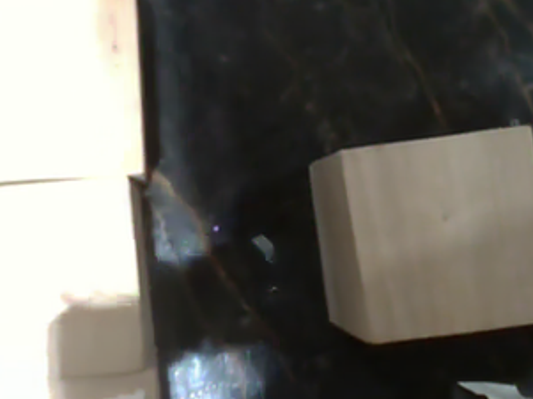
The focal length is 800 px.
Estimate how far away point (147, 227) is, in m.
0.303
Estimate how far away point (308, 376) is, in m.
0.302
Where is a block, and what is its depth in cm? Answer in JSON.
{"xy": [438, 268], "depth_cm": 24.4}
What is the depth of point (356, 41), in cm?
30.4
